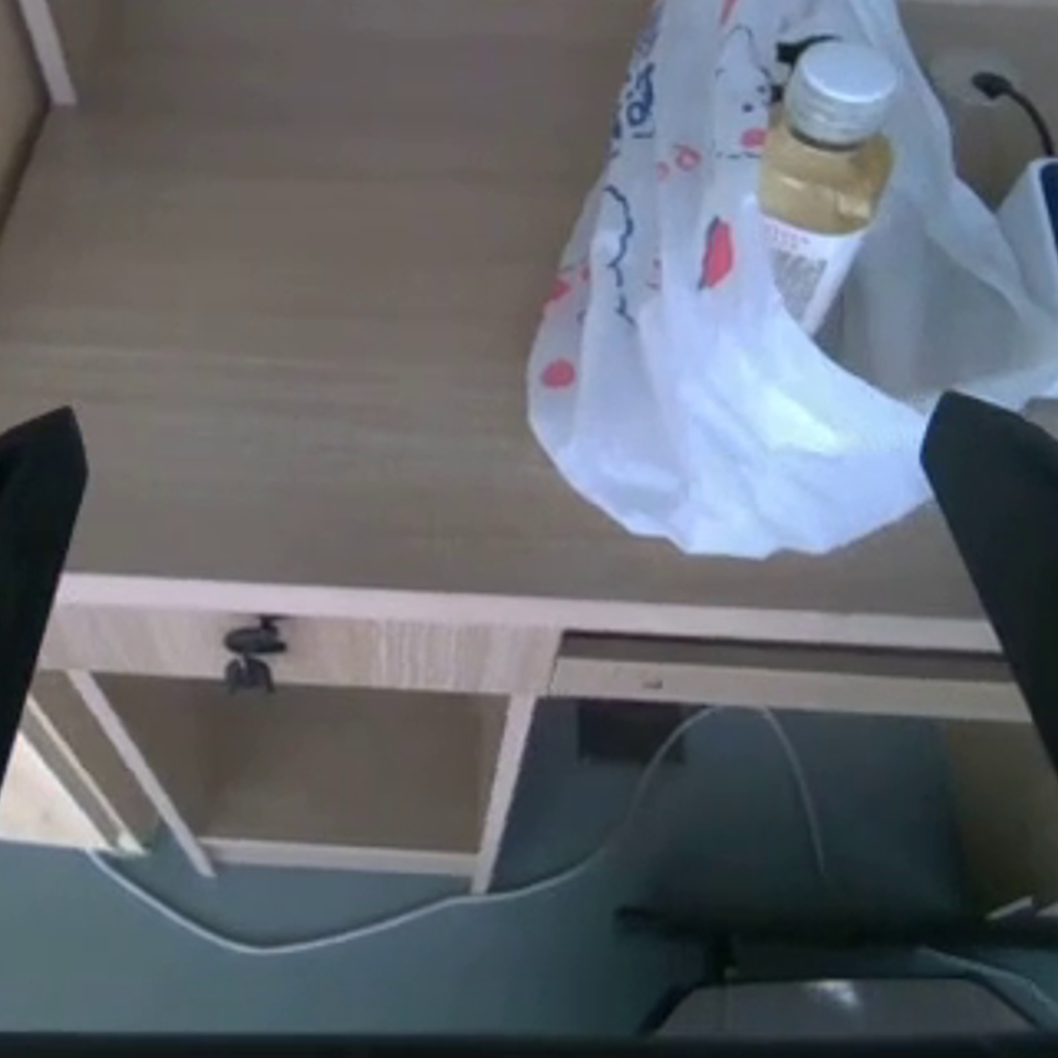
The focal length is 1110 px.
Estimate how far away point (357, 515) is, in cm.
48.9
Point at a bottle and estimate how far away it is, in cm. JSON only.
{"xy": [828, 166], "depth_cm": 41.1}
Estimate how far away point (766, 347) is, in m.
0.395
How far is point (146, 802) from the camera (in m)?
1.044
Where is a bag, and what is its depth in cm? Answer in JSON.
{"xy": [733, 436], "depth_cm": 42.1}
